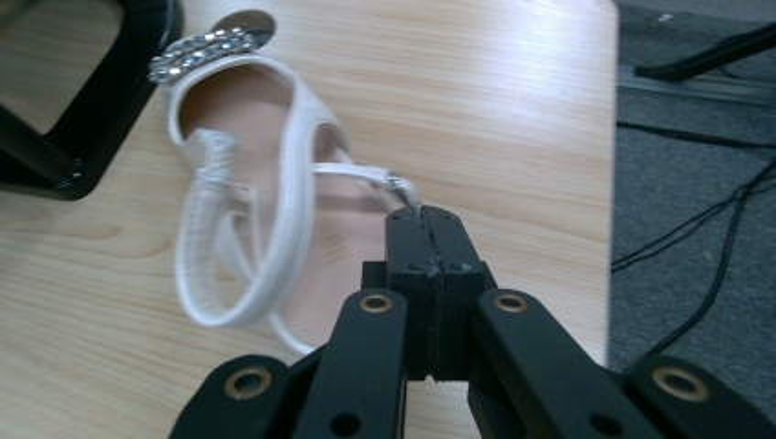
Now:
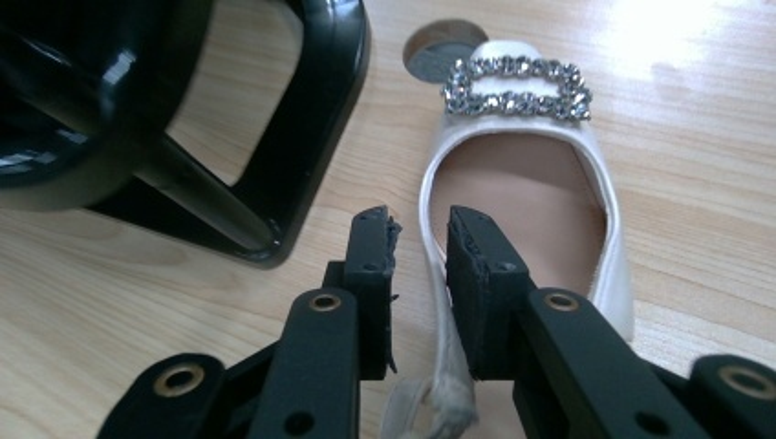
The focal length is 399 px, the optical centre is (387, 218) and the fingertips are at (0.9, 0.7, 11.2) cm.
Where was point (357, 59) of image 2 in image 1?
[164, 40]
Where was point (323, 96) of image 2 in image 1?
[130, 66]
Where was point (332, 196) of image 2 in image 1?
[137, 142]
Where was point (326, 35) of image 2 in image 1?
[141, 23]
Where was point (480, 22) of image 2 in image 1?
[272, 11]
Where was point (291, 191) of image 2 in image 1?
[96, 135]
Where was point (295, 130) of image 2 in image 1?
[104, 92]
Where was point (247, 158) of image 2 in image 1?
[59, 116]
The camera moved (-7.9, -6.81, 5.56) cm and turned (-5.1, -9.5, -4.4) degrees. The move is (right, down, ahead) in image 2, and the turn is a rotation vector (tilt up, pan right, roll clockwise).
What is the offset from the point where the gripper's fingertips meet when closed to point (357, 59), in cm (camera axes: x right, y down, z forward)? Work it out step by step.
Same point in image 1: (164, 40)
Lens distortion: small
Without the rotation = (164, 40) rotated by (5.1, 9.5, 4.4) degrees = (251, -3)
Shift in x = 251 - 357 = -106 px
Pixels from centre = 251 - 387 = -136 px
Depth = (focal length * move right - pixels from centre * move ahead) / shift = (399 * (-7.9) - (-136) * 5.56) / (-106) = (-3152.1 - (-756.16)) / (-106) = -2395.94 / (-106) = 22.6 cm
Right of the camera = (x - centre x) * depth / focal length = (357 - 387) * 22.6 / 399 = -1.7 cm
Down from the camera = (y - centre y) * depth / focal length = (59 - 218) * 22.6 / 399 = -9.0 cm
Offset = (right, down, depth) - fingertips = (-1.7, -9.0, 22.6) - (0.9, 0.7, 11.2) = (-2.6, -9.7, 11.4) cm
Between the fingers? no
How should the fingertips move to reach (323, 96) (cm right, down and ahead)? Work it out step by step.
Same point in image 1: (130, 66)
Lens distortion: small
Without the rotation = (130, 66) rotated by (5.1, 9.5, 4.4) degrees = (220, 23)
Shift in x = 220 - 323 = -103 px
Pixels from centre = 220 - 387 = -167 px
Depth = (focal length * move right - pixels from centre * move ahead) / shift = (399 * (-7.9) - (-167) * 5.56) / (-103) = (-3152.1 - (-928.52)) / (-103) = -2223.58 / (-103) = 21.6 cm
Right of the camera = (x - centre x) * depth / focal length = (323 - 387) * 21.6 / 399 = -3.5 cm
Down from the camera = (y - centre y) * depth / focal length = (96 - 218) * 21.6 / 399 = -6.6 cm
Offset = (right, down, depth) - fingertips = (-3.5, -6.6, 21.6) - (0.9, 0.7, 11.2) = (-4.4, -7.3, 10.4) cm
Between the fingers? no
